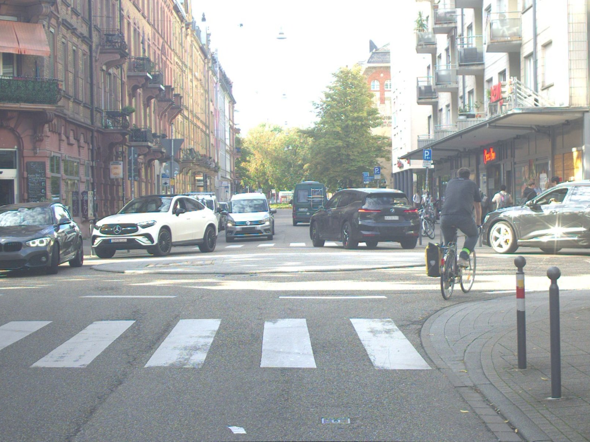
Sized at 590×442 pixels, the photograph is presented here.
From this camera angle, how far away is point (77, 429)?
328 inches

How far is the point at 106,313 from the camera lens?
629 inches

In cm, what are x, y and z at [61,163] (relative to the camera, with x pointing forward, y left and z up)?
(4256, 785, 192)

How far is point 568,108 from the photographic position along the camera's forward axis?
113 ft

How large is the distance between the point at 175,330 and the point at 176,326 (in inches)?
13.1

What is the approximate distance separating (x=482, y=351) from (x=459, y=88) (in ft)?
157

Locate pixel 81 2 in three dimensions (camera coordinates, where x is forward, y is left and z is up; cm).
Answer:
(4733, 798, 814)

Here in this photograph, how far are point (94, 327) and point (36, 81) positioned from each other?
2753cm

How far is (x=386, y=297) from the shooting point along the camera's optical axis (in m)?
18.0

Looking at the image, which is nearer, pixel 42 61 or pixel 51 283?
pixel 51 283

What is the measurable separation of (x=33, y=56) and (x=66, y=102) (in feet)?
6.12

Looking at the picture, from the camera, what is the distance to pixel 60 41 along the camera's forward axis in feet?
136

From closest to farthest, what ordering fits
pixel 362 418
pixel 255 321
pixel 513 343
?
pixel 362 418
pixel 513 343
pixel 255 321

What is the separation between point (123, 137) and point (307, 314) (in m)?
40.1

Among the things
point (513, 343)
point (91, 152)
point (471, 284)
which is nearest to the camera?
point (513, 343)

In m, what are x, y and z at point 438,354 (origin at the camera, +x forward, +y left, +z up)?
(12.09, -1.38, -1.27)

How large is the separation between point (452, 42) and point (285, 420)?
56481 mm

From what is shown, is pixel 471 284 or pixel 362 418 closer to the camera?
pixel 362 418

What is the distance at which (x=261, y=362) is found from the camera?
11.4 metres

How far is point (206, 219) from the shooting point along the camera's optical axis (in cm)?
3438

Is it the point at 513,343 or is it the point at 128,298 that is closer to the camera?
the point at 513,343

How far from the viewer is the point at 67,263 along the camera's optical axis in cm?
2465

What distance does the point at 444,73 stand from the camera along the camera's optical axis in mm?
67757
